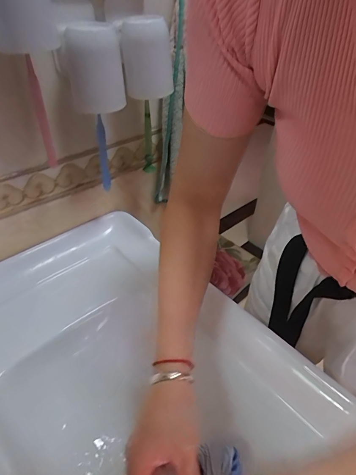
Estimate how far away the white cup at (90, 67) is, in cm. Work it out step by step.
Endpoints: (89, 21), (101, 114)
Real size: about 13.3 cm
Size in the image = sqrt((101 - 89)^2 + (114 - 21)^2) = 94 px
Focal length: about 320 px
Distance from the camera = focal length * real size / size in the image = 320 * 13.3 / 94 = 45.3 cm
